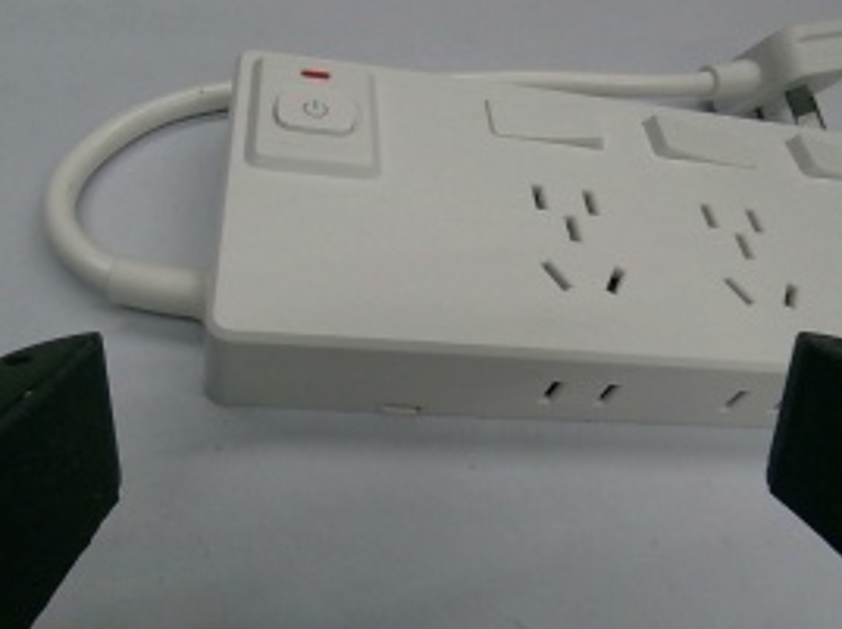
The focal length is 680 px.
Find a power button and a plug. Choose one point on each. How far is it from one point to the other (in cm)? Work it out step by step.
Power button: pixel (311, 107), depth ≈ 15.5 cm
Plug: pixel (809, 54), depth ≈ 20.5 cm
Difference in the image plane ≈ 15.0 cm
Depth difference = 20.5 − 15.5 = 5.0 cm
Total distance = √(difference in the image plane² + depth difference²) = √(15.0² + 5.0²) = 15.8 cm
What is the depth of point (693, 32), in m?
0.267
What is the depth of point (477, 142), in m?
0.163
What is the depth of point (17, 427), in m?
0.069
